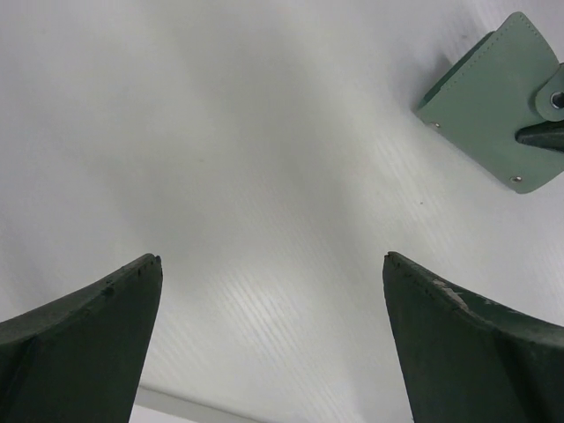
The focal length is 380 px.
- Checking: how far is the spot at pixel (538, 315) from my camera right now?
- approx. 0.308 m
- Give the depth of the spot at pixel (96, 153) relative to the camera.
- approx. 0.243 m
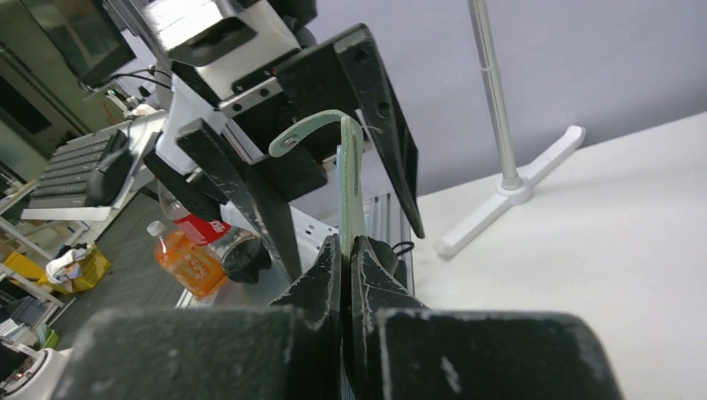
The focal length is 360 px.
- Checking: how far is the spot at pixel (418, 119) from my camera right now?
- approx. 0.709 m
- Give the depth of the spot at pixel (200, 376) relative to the camera.
- approx. 0.031 m
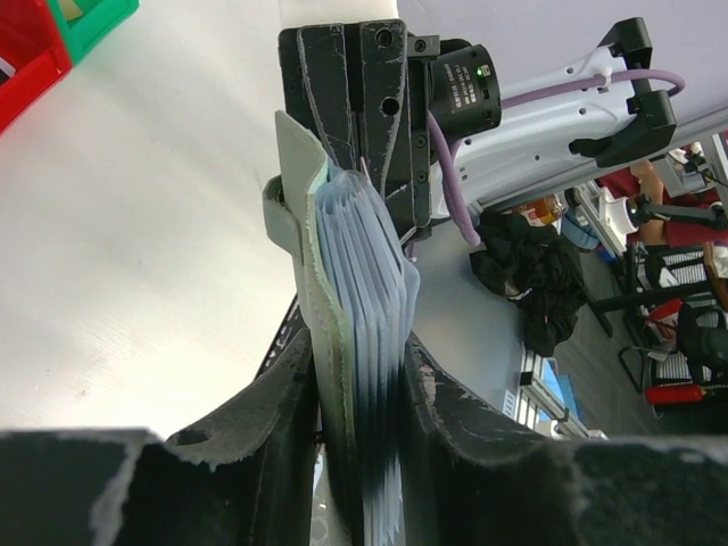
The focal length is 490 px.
- Checking: how far is the spot at pixel (529, 456) from my camera right now?
- approx. 0.039 m
- Give the depth of the spot at pixel (156, 72) relative to the camera.
- approx. 0.558 m
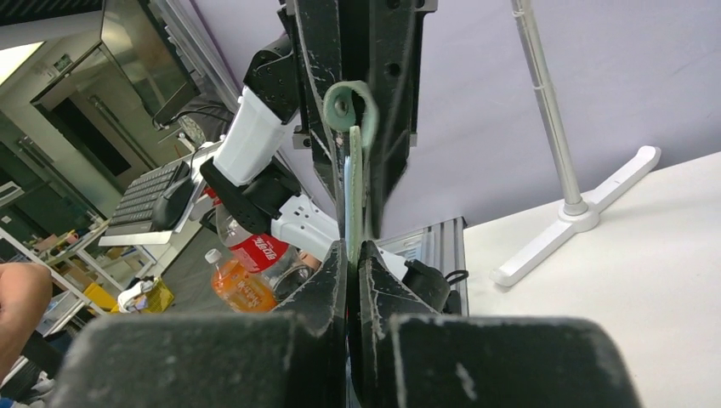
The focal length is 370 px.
- Checking: how far is the spot at pixel (247, 260) from my camera right now?
- approx. 0.718 m
- Give the depth of the spot at pixel (70, 217) relative to the camera.
- approx. 4.354 m
